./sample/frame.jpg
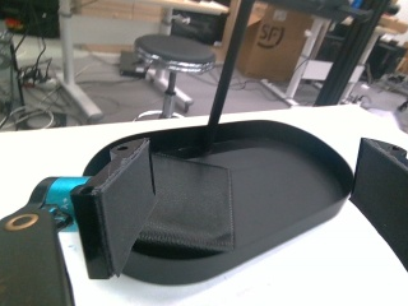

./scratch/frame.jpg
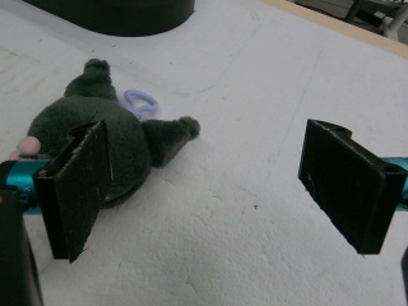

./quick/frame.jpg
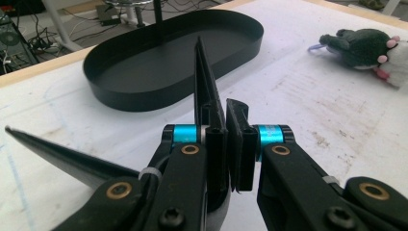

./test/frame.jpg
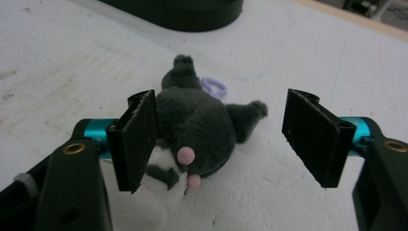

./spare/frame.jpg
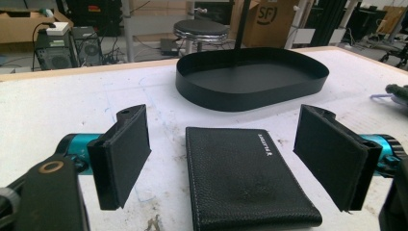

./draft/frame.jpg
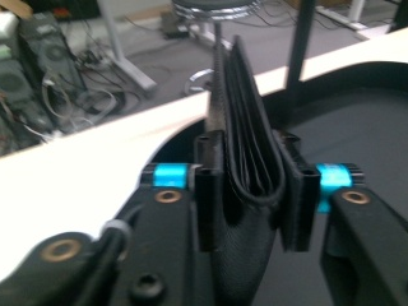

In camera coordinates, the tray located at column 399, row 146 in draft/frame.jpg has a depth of 0.22 m.
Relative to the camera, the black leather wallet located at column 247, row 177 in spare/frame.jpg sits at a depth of 0.17 m.
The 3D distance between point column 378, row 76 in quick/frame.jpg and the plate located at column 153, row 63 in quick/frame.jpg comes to 0.34 m.
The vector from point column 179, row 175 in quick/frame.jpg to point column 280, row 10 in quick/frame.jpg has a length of 0.54 m.
